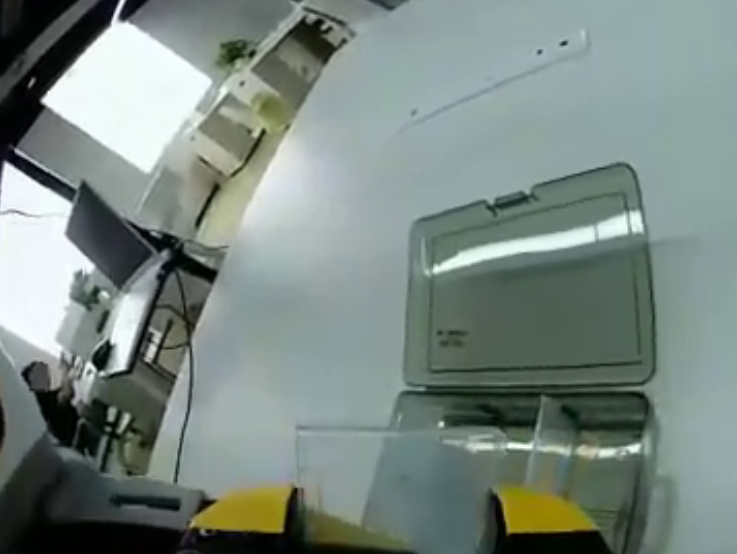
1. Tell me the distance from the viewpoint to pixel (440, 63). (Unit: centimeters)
Pixel (440, 63) sits about 61.8cm away.
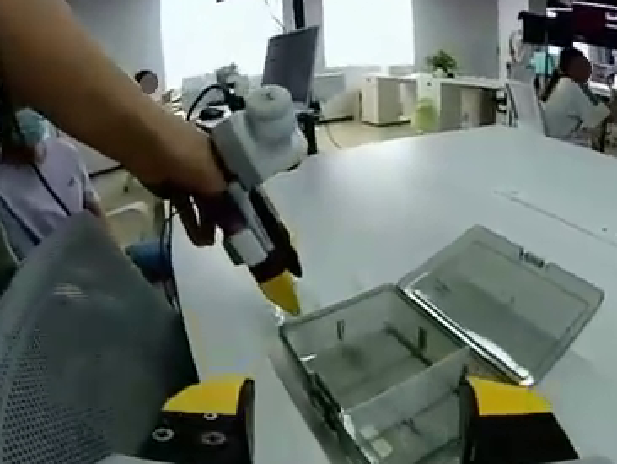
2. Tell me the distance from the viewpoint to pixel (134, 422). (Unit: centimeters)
Pixel (134, 422) sits about 22.3cm away.
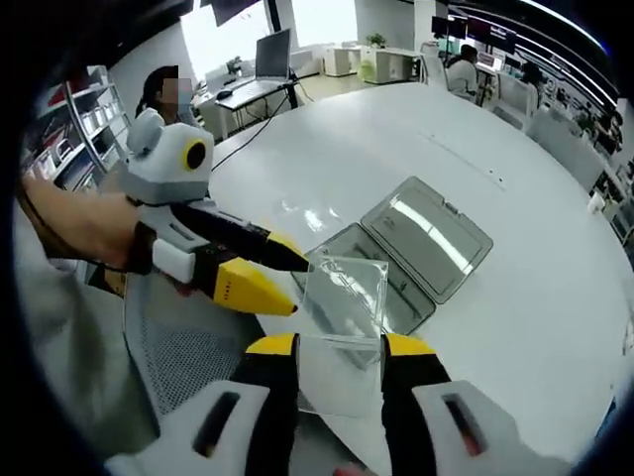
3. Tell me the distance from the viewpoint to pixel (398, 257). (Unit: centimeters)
Pixel (398, 257) sits about 27.4cm away.
